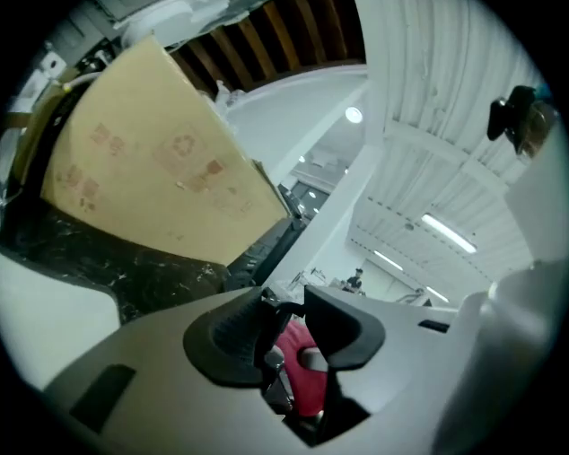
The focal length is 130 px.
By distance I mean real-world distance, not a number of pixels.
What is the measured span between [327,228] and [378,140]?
4.246 feet

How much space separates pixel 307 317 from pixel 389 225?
391.6cm

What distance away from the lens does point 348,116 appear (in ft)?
7.720

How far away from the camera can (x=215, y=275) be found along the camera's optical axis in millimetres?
310

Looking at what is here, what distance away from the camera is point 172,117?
0.378 ft

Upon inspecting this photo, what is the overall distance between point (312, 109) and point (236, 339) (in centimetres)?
109.7

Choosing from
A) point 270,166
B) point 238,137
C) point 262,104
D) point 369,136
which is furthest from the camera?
point 369,136

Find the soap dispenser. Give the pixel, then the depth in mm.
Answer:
(276, 312), 94 mm

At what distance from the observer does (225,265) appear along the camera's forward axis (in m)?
0.412

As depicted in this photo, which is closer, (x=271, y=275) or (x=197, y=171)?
(x=197, y=171)

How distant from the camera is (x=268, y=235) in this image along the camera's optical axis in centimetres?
103.7

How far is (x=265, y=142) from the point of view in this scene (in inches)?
28.61

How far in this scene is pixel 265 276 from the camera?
1.383m

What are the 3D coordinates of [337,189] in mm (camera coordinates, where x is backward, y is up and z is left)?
(-1392, 409, -574)

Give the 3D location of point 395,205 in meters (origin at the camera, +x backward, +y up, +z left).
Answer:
(-2.302, 0.441, -2.263)

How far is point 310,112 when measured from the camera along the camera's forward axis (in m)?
0.714

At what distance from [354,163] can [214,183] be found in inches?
66.82

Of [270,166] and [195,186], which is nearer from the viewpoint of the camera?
[195,186]
